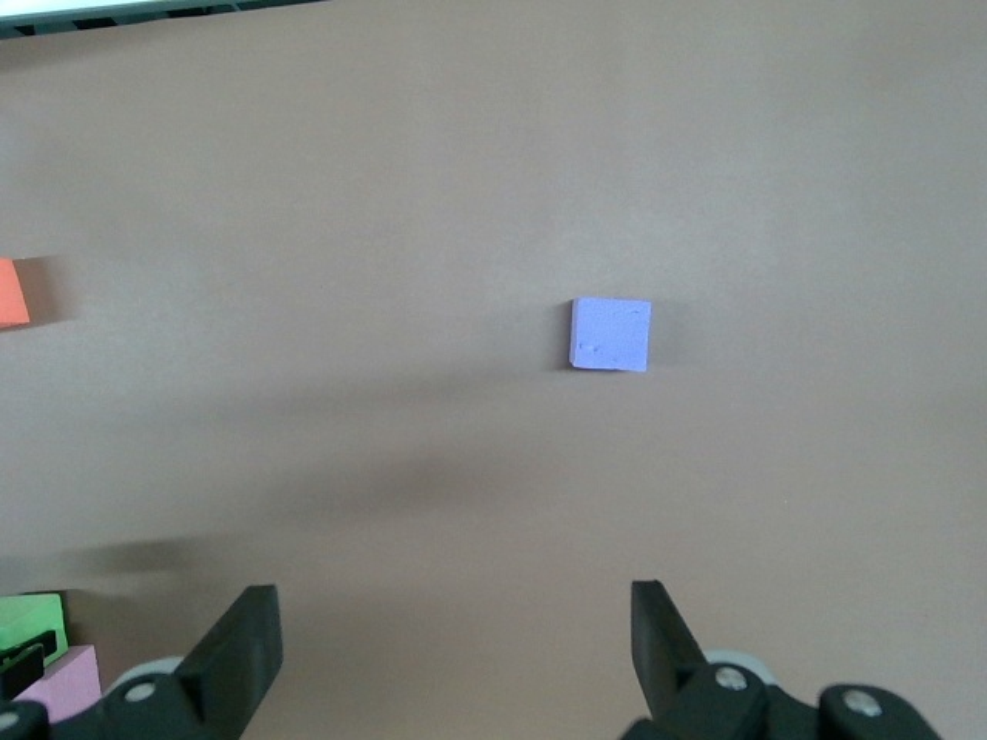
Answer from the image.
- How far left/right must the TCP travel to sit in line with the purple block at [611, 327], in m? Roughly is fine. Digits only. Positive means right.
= +0.11
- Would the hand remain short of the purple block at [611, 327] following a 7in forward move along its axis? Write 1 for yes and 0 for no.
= 1
